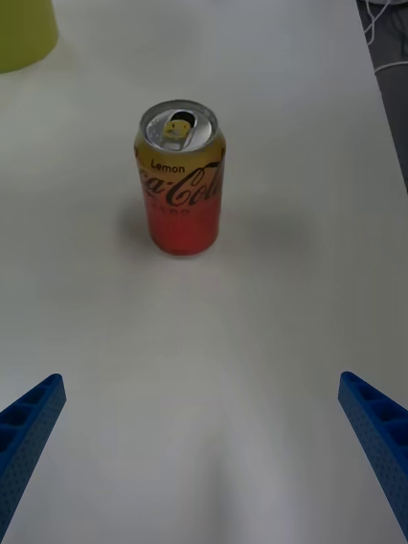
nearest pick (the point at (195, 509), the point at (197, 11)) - The point at (195, 509)
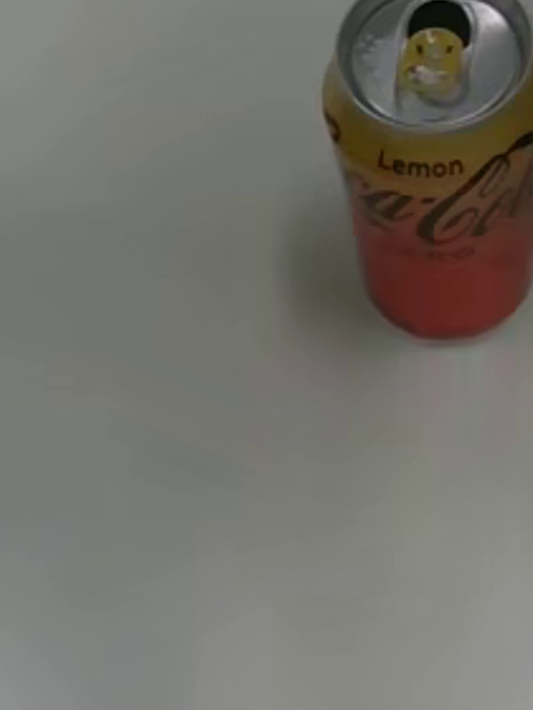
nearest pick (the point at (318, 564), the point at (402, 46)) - The point at (402, 46)
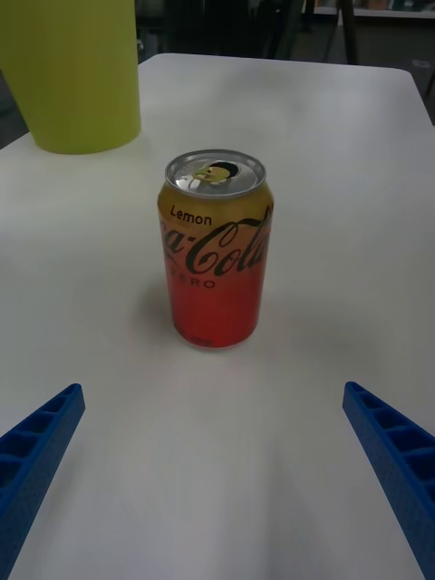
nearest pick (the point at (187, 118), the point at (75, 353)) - The point at (75, 353)
